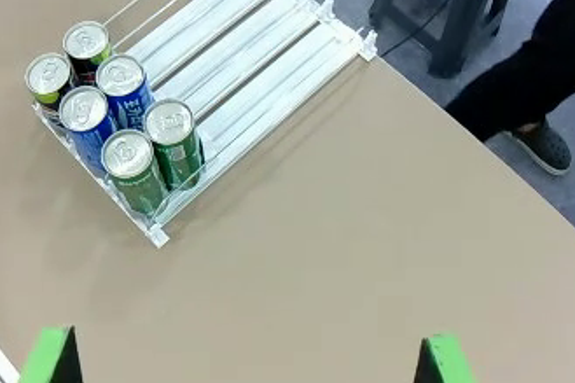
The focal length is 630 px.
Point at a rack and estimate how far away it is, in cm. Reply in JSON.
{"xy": [250, 46], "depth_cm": 80.8}
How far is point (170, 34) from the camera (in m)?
0.819
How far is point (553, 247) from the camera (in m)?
0.695
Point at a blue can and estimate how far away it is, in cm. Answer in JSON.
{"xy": [84, 111], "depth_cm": 62.4}
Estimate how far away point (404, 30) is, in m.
1.850
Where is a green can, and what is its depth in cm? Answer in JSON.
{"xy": [170, 121], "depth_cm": 61.9}
